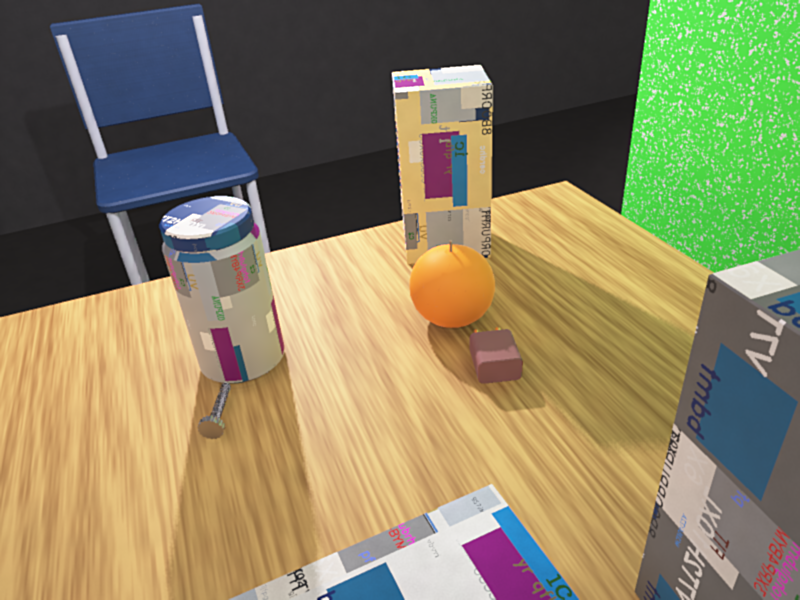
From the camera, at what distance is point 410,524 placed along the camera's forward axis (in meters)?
0.403

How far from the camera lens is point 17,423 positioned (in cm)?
50.7

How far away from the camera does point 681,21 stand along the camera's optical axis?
2.318 ft

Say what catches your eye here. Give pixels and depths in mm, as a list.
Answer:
- jar (223, 288): 472 mm
- bolt (213, 422): 467 mm

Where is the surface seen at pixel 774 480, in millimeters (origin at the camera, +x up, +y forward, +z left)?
(-66, 234, -137)

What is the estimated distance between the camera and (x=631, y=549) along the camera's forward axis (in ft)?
1.241

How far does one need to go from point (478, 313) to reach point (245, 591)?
28.2 centimetres

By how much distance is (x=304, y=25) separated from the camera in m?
2.731

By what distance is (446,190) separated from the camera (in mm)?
624

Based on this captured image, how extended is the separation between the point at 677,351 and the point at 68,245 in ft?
8.348

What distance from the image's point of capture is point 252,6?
261.4 cm

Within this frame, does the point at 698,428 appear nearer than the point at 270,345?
Yes

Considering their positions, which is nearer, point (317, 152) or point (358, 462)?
point (358, 462)

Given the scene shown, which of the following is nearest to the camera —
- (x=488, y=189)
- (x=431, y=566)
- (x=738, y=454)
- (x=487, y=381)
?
(x=738, y=454)

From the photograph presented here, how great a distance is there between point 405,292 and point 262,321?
0.545 ft

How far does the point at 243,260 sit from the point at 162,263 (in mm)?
2038

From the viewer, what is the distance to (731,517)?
262mm

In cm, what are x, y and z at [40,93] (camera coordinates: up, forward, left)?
(79.5, 246.7, 138.4)
